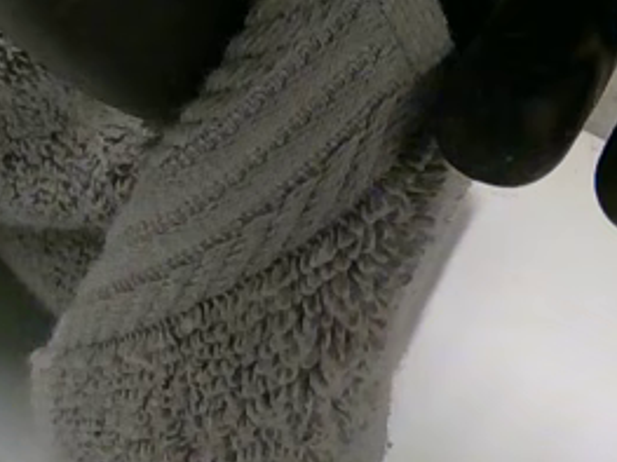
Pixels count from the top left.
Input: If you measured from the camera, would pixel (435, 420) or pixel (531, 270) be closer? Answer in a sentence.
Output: Pixel (435, 420) sits closer.
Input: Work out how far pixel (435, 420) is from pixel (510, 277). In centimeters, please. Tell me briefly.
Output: Estimated: 13.0 cm.
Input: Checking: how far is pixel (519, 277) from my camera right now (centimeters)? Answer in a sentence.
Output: I'd say 45.2 cm.
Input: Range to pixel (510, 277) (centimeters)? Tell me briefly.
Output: 44.9 cm, roughly.
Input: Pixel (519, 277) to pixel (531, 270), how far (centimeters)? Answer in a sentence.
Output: They're about 1.4 cm apart.
